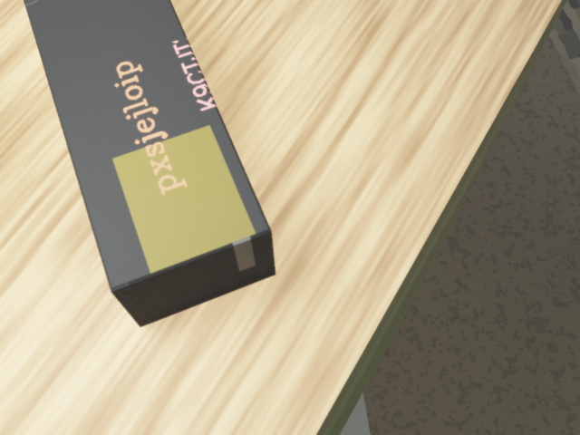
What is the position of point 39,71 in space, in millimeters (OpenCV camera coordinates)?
(-108, -63, 271)

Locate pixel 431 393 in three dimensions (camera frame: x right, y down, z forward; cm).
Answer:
(19.3, 24.0, 85.8)

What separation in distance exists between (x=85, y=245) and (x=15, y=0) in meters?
0.132

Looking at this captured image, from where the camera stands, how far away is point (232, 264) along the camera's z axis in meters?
0.204

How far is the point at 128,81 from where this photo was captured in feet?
0.716

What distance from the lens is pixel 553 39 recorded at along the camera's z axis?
202.8 centimetres

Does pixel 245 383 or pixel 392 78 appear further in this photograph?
pixel 392 78

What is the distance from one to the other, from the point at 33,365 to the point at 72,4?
0.131 metres

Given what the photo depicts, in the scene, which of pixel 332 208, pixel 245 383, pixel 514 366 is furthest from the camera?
pixel 514 366

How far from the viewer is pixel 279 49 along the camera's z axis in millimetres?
274

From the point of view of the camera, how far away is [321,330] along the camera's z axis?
220 millimetres

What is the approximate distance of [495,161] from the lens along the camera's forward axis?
1.014 m

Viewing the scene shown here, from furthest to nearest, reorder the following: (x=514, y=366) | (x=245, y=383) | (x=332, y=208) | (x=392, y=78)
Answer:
(x=514, y=366)
(x=392, y=78)
(x=332, y=208)
(x=245, y=383)

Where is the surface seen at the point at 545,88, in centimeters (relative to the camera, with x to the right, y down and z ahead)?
(43.5, -22.0, 107.5)

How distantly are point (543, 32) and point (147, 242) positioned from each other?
19.7cm

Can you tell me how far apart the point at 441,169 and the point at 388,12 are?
8.2 cm

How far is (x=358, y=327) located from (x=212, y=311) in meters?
0.052

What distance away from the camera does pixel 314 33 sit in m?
0.278

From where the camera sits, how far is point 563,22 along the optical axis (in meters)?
2.058

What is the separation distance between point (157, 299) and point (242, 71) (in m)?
0.112

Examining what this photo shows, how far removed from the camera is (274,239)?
0.770 feet

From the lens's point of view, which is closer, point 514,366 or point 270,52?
point 270,52

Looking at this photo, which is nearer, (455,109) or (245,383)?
(245,383)
